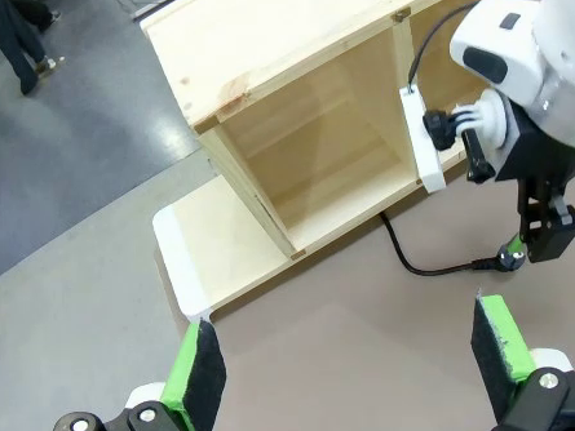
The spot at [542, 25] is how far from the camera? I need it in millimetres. 217 millimetres
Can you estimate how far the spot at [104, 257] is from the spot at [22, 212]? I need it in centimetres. 69.2 centimetres
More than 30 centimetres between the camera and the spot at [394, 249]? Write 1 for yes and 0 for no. 1
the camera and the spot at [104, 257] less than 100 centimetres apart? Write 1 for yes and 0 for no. 0
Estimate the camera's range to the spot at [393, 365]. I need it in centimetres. 55.7 centimetres
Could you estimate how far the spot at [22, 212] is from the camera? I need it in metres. 2.104 metres
